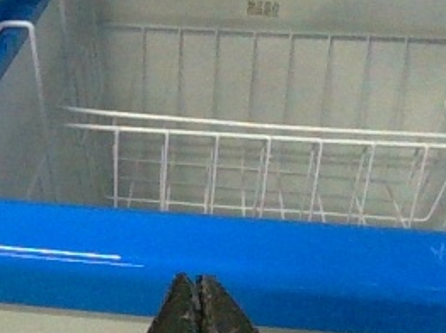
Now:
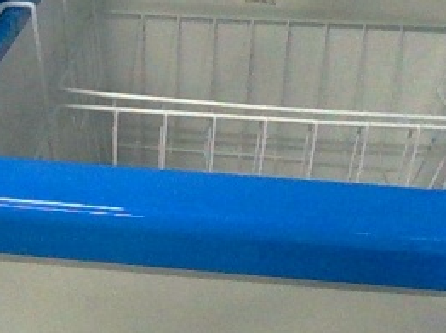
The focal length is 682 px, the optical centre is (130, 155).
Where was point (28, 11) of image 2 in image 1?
[25, 31]
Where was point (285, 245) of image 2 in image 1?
[293, 297]
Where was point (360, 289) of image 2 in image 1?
out of view
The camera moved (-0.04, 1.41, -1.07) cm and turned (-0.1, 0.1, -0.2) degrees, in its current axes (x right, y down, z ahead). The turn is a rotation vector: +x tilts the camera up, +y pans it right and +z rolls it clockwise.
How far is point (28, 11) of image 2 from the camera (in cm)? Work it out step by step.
Match in image 1: (25, 31)
Lens distortion: small
With the camera's turn undone = (25, 31) rotated by (0.1, -0.1, 0.2) degrees = (24, 29)
Disparity in y = 29 − 11 = 18 px
Pixels from centre = 29 − 155 = -126 px
Depth = (focal length × move down − pixels from centre × move ahead) / disparity = (682 × 1.41 − (-126) × (-1.07)) / 18 = (961.62 − 134.82) / 18 = 826.8 / 18 = 45.9 cm
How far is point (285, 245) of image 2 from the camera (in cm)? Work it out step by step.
Match in image 1: (293, 297)
Lens distortion: small
With the camera's turn undone = (293, 297) rotated by (0.1, -0.1, 0.2) degrees = (291, 296)
Disparity in y = 296 − 245 = 51 px
Pixels from centre = 296 − 155 = 141 px
Depth = (focal length × move down − pixels from centre × move ahead) / disparity = (682 × 1.41 − 141 × (-1.07)) / 51 = (961.62 − (-150.87)) / 51 = 1112.49 / 51 = 21.8 cm
